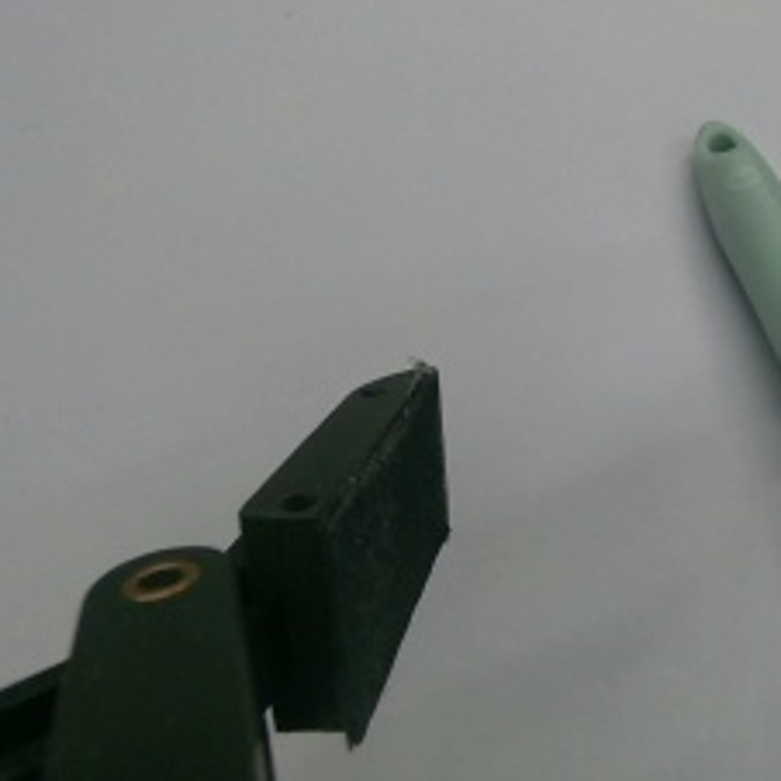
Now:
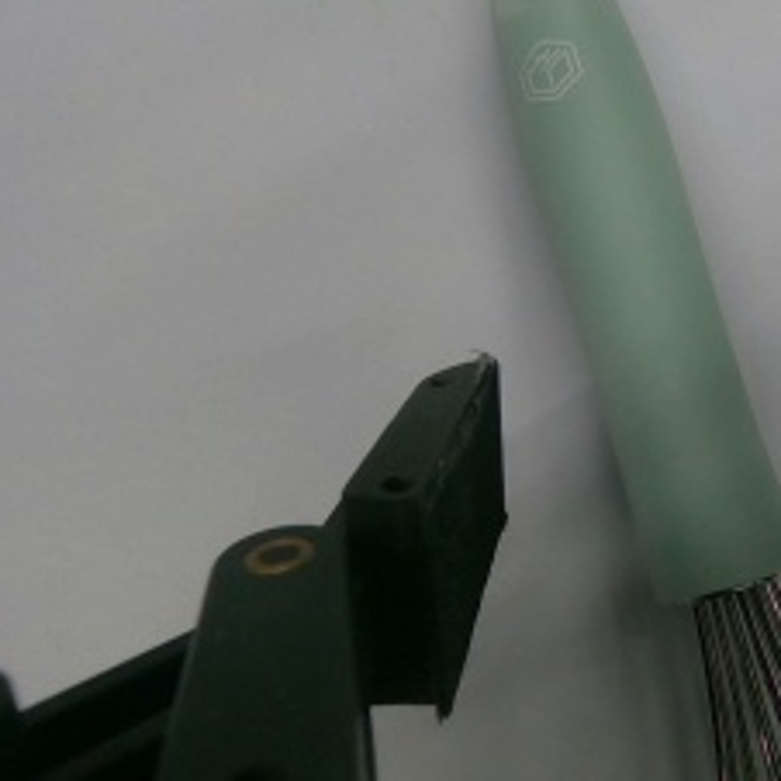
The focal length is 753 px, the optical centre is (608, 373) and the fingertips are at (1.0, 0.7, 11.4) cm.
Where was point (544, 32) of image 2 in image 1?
[736, 165]
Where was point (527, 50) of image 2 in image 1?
[726, 172]
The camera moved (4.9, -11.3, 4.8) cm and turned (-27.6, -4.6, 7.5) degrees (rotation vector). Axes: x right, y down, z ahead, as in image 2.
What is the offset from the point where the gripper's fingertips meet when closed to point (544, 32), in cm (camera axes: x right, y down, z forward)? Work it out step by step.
Same point in image 1: (736, 165)
Lens distortion: small
With the camera's turn undone = (736, 165) rotated by (27.6, 4.6, -7.5) degrees = (786, -368)
Shift in y = -368 - 32 = -400 px
Pixels from centre = -368 - 373 = -741 px
Depth = (focal length × move down - pixels from centre × move ahead) / shift = (753 × (-11.3) - (-741) × 4.8) / (-400) = (-8508.9 - (-3556.8)) / (-400) = -4952.1 / (-400) = 12.4 cm
Right of the camera = (x - centre x) × depth / focal length = (544 - 608) × 12.4 / 753 = -1.1 cm
Down from the camera = (y - centre y) × depth / focal length = (32 - 373) × 12.4 / 753 = -5.6 cm
From the fingertips = (right, down, depth) - fingertips = (-1.1, -5.6, 12.4) - (1.0, 0.7, 11.4) = (-2.1, -6.3, 1.0) cm
Would the fingertips close on that exact spot? no
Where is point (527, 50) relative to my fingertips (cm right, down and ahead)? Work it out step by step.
Same point in image 1: (726, 172)
Lens distortion: small
With the camera's turn undone = (726, 172) rotated by (27.6, 4.6, -7.5) degrees = (772, -353)
Shift in y = -353 - 50 = -403 px
Pixels from centre = -353 - 373 = -726 px
Depth = (focal length × move down - pixels from centre × move ahead) / shift = (753 × (-11.3) - (-726) × 4.8) / (-403) = (-8508.9 - (-3484.8)) / (-403) = -5024.1 / (-403) = 12.5 cm
Right of the camera = (x - centre x) × depth / focal length = (527 - 608) × 12.5 / 753 = -1.3 cm
Down from the camera = (y - centre y) × depth / focal length = (50 - 373) × 12.5 / 753 = -5.4 cm
From the fingertips = (right, down, depth) - fingertips = (-1.3, -5.4, 12.5) - (1.0, 0.7, 11.4) = (-2.3, -6.1, 1.1) cm
Would the fingertips close on that exact spot? no
